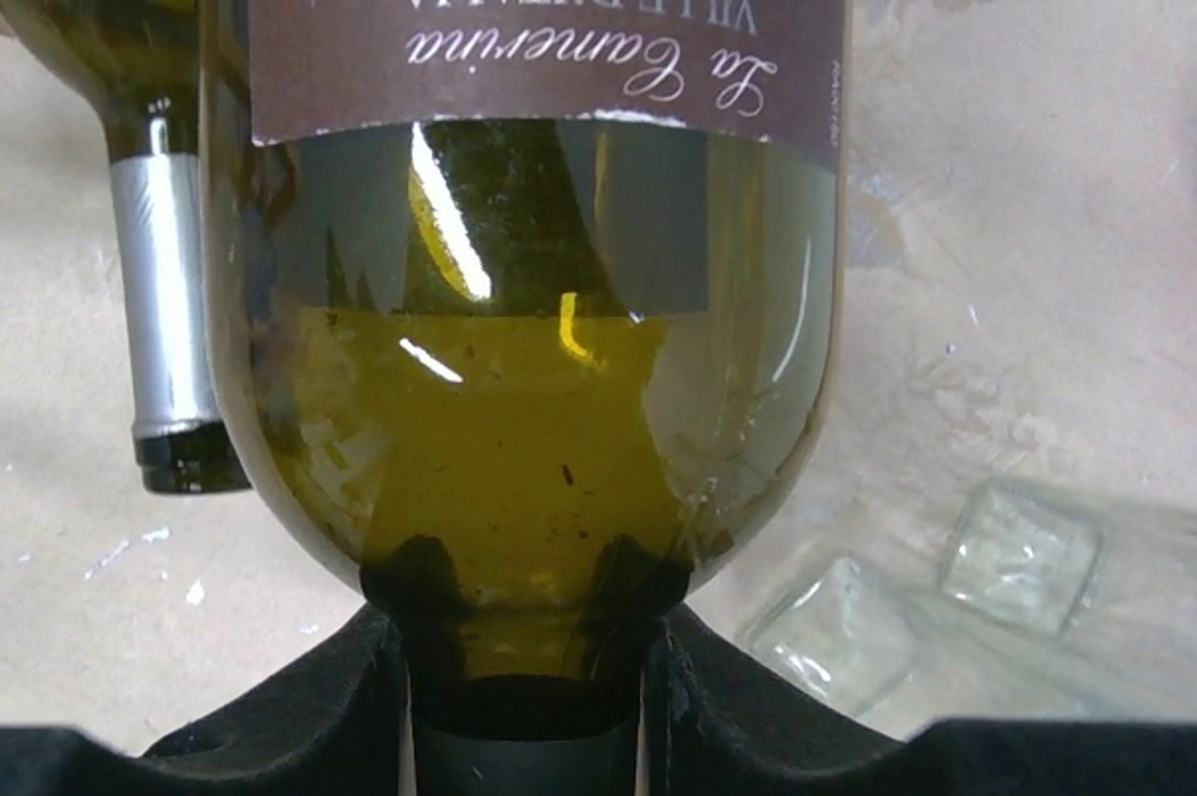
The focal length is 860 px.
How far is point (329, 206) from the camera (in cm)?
7.5
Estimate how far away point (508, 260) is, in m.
0.071
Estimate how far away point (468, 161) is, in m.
0.070
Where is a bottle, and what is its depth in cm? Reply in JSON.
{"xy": [522, 183], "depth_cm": 7.0}
